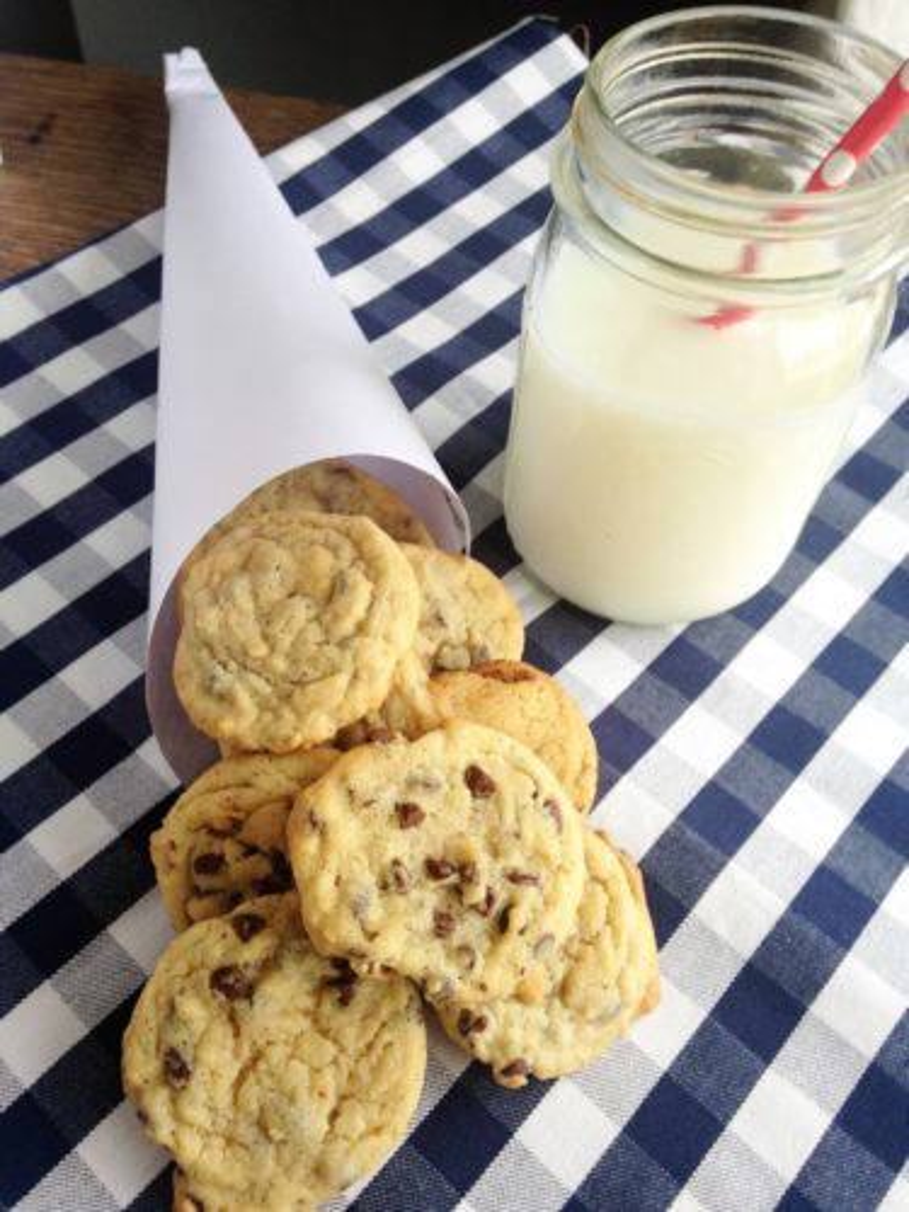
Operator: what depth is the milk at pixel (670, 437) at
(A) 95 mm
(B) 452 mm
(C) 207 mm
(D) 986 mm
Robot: (B)
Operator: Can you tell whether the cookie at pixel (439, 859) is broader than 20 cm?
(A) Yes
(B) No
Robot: (B)
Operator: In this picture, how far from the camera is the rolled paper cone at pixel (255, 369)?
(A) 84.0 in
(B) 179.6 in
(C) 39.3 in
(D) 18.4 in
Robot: (D)
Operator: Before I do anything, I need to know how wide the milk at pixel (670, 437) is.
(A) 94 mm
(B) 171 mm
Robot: (A)
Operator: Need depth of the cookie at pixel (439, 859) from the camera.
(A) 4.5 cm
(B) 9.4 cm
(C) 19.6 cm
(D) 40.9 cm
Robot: (D)
